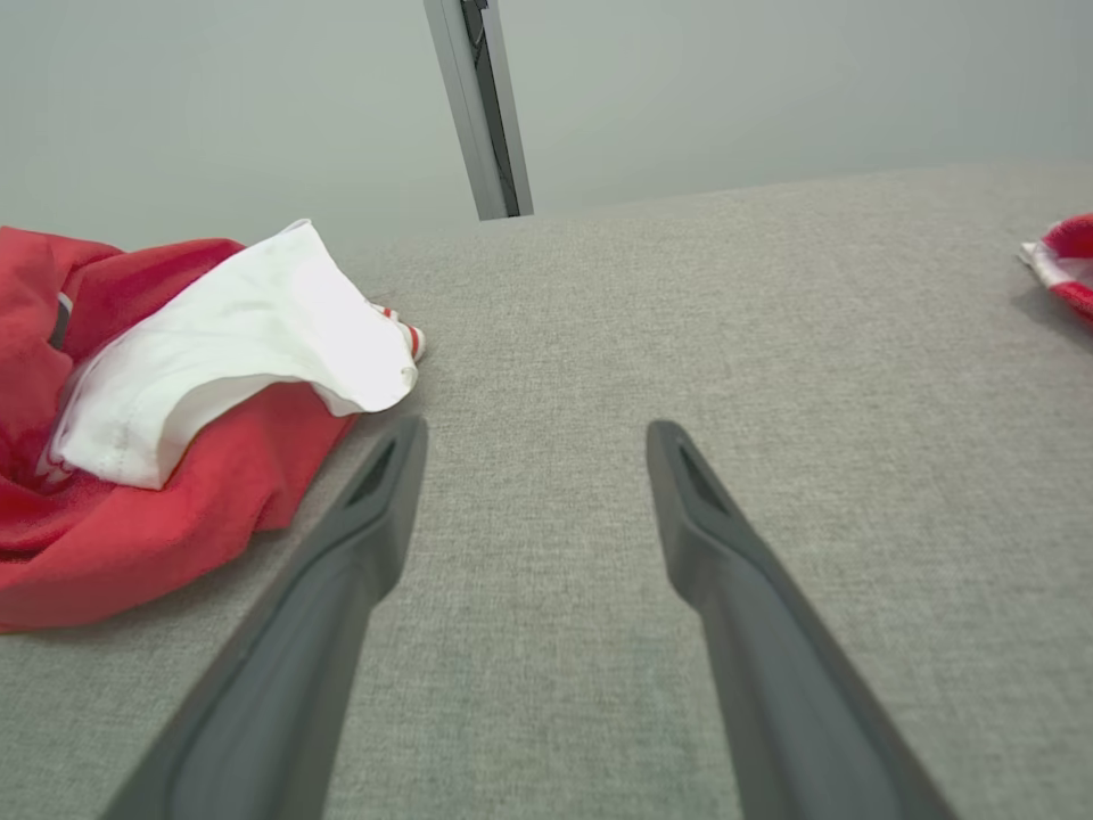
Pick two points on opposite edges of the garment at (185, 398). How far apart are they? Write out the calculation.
Actual size ≈ 11.8 cm
Edge pixels: (60, 465), (368, 301)
Size in the image = √((368 − 60)² + (465 − 301)²) = 349 px
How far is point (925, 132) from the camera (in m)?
0.591
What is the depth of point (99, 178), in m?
0.703
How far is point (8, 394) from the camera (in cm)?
16.5
